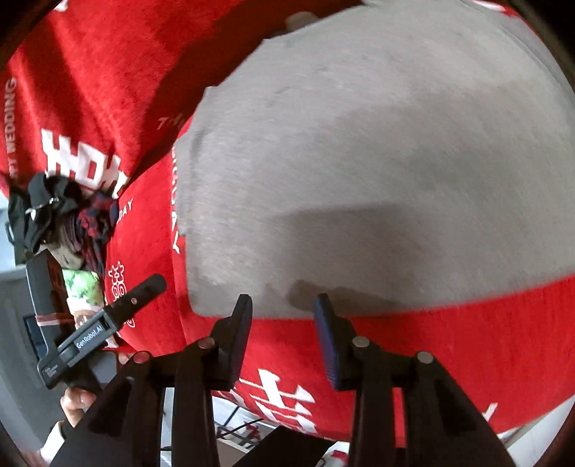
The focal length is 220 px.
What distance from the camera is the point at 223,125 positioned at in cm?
19.0

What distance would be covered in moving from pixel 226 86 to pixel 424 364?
11.20 inches

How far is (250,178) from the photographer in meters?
0.172

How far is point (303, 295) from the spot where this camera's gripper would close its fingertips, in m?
0.023

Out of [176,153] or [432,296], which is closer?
[432,296]

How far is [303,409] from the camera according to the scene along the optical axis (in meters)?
0.175

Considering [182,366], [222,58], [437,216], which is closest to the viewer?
[182,366]

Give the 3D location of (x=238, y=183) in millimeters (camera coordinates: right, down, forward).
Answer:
(-39, -50, 178)

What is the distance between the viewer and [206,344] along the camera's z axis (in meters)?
0.074

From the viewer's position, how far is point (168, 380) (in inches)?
2.44

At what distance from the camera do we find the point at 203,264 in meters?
0.202

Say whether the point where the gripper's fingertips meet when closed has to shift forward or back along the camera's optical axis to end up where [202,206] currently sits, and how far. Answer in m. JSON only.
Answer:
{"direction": "forward", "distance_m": 0.073}

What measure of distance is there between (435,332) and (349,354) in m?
0.073

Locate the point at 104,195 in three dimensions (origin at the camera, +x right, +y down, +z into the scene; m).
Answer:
(-0.417, -0.109, 0.377)

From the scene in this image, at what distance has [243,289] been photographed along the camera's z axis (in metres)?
0.178

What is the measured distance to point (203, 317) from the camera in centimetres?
20.7

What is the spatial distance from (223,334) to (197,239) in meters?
0.142

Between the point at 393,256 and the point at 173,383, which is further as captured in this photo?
the point at 393,256

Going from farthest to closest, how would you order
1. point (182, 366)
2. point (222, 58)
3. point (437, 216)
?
point (222, 58) → point (437, 216) → point (182, 366)

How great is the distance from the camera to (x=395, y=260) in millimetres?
115

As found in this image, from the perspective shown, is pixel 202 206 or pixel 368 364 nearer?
pixel 368 364

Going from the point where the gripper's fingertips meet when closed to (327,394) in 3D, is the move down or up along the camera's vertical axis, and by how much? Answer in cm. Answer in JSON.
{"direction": "down", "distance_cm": 9.4}

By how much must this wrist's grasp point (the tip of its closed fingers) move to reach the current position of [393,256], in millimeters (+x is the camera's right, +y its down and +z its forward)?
(61, -29, -14)

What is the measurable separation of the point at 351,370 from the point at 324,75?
7.50 inches

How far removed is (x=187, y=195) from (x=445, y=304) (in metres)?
0.242

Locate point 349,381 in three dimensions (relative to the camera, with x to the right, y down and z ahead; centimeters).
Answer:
(2.2, 4.8, 6.4)

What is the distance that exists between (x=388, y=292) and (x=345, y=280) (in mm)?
28
